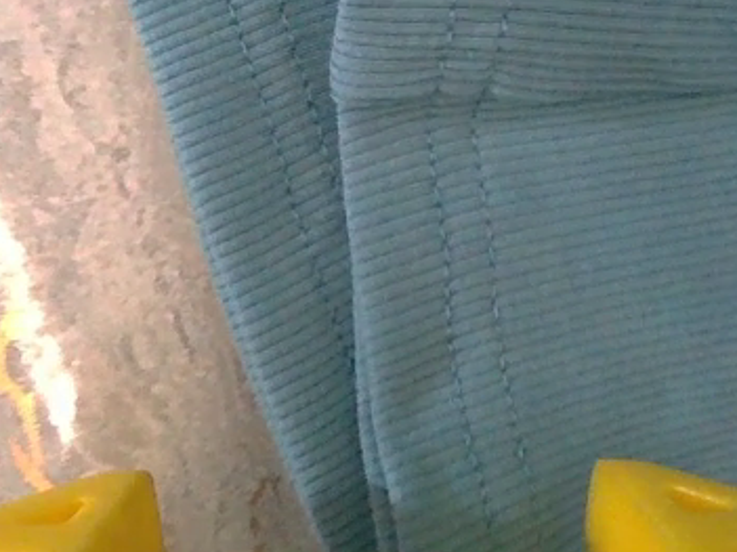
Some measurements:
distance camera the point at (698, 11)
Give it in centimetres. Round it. 9 centimetres
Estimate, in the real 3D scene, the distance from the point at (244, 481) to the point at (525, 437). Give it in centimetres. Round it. 4 centimetres
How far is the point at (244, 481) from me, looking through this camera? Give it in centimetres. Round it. 11 centimetres
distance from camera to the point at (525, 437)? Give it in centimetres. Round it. 10 centimetres
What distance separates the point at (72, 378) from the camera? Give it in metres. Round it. 0.11 metres
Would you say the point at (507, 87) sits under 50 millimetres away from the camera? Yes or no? no
